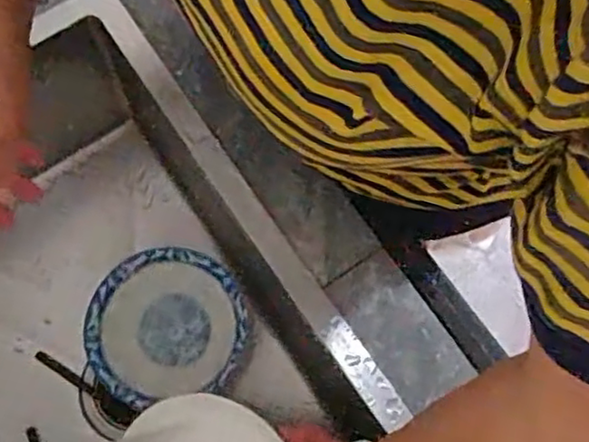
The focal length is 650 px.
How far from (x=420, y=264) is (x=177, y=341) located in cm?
28.8

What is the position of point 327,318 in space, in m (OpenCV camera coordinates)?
(0.026, 0.076, 0.508)

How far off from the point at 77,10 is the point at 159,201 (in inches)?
9.14

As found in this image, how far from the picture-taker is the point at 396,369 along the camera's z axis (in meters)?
0.498

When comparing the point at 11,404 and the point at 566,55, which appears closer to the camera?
the point at 566,55

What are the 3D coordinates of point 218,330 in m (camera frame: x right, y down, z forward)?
(-0.080, 0.116, 0.689)

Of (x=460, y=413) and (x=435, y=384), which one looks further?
(x=435, y=384)

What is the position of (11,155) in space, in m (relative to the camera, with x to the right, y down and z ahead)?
(-0.193, -0.045, 0.445)

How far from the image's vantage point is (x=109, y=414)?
2.196ft

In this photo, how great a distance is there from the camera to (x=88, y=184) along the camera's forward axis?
0.733 m

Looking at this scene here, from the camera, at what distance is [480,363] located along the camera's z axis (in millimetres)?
504

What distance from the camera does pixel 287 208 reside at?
531 millimetres

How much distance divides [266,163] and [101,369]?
0.272 metres

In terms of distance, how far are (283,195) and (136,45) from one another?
0.186 meters

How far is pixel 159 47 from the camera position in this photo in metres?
0.566

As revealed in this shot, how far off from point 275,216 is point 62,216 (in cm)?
31.6

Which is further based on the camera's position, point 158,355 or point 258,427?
point 158,355

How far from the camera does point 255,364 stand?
696 millimetres

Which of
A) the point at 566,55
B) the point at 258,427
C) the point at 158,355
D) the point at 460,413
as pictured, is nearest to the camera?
the point at 566,55

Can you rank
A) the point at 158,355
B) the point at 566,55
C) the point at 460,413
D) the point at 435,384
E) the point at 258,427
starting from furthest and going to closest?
1. the point at 158,355
2. the point at 258,427
3. the point at 435,384
4. the point at 460,413
5. the point at 566,55

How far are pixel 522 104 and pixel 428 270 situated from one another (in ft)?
1.044

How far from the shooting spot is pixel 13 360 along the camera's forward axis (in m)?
0.688

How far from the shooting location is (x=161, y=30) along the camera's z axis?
0.567 meters
